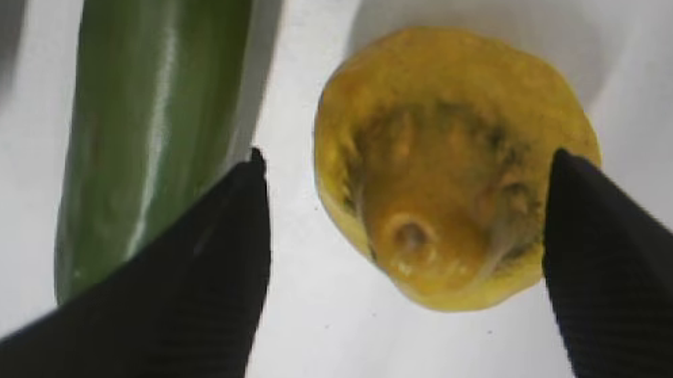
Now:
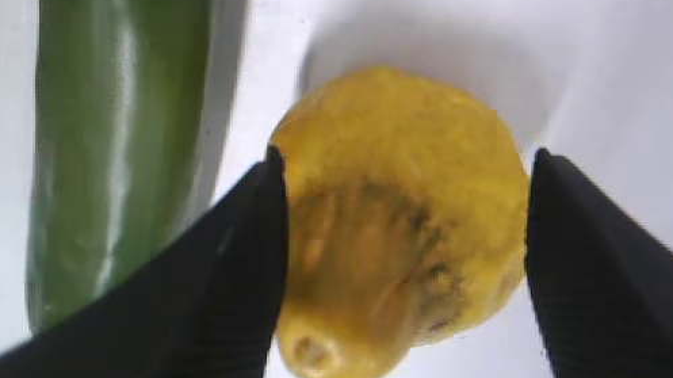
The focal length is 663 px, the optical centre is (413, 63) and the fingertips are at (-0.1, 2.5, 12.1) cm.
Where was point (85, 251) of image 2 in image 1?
[119, 214]
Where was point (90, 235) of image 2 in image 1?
[124, 196]
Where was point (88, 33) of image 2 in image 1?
out of view
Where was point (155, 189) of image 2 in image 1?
[193, 146]
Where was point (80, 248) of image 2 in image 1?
[114, 211]
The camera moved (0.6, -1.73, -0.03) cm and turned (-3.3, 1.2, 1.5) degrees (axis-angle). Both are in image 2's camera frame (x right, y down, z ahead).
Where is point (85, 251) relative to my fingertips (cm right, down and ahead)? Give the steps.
Same point in image 1: (119, 214)
Lens distortion: small
With the camera's turn undone = (119, 214) rotated by (3.3, -1.2, -1.5) degrees = (109, 183)
Shift in y = 183 - 251 = -68 px
Pixels from centre = 183 - 63 = 120 px
Depth = (focal length * move down - pixels from centre * move ahead) / shift = (663 * (-1.73) - 120 * (-0.03)) / (-68) = (-1146.99 - (-3.6)) / (-68) = -1143.39 / (-68) = 16.8 cm
Right of the camera = (x - centre x) * depth / focal length = (85 - 413) * 16.8 / 663 = -8.3 cm
Down from the camera = (y - centre y) * depth / focal length = (251 - 63) * 16.8 / 663 = 4.8 cm
Offset = (right, down, depth) - fingertips = (-8.3, 4.8, 16.8) - (-0.1, 2.5, 12.1) = (-8.2, 2.3, 4.7) cm
Is that point where the fingertips would close? no
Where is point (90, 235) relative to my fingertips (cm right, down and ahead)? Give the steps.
Same point in image 1: (124, 196)
Lens distortion: small
With the camera's turn undone = (124, 196) rotated by (3.3, -1.2, -1.5) degrees = (113, 165)
Shift in y = 165 - 235 = -70 px
Pixels from centre = 165 - 63 = 102 px
Depth = (focal length * move down - pixels from centre * move ahead) / shift = (663 * (-1.73) - 102 * (-0.03)) / (-70) = (-1146.99 - (-3.06)) / (-70) = -1143.93 / (-70) = 16.3 cm
Right of the camera = (x - centre x) * depth / focal length = (90 - 413) * 16.3 / 663 = -7.9 cm
Down from the camera = (y - centre y) * depth / focal length = (235 - 63) * 16.3 / 663 = 4.2 cm
Offset = (right, down, depth) - fingertips = (-7.9, 4.2, 16.3) - (-0.1, 2.5, 12.1) = (-7.8, 1.7, 4.2) cm
Is that point where the fingertips would close? no
